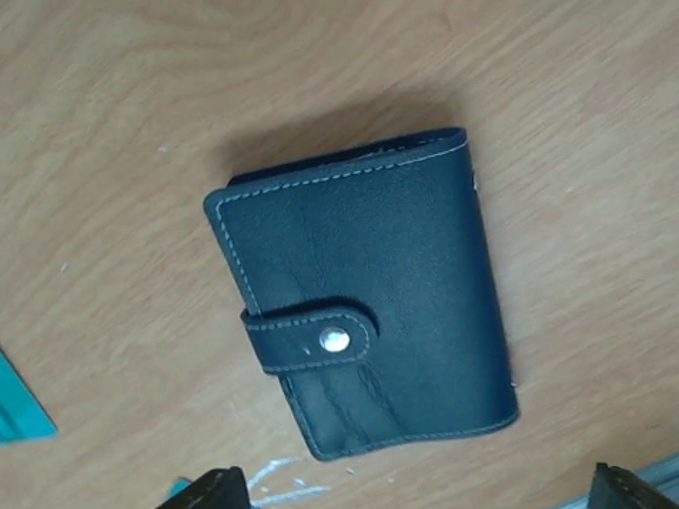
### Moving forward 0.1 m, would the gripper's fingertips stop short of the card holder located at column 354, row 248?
Nope

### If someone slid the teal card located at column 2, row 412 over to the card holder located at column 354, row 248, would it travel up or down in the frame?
up

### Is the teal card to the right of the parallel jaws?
Nope

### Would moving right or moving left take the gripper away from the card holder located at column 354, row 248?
right

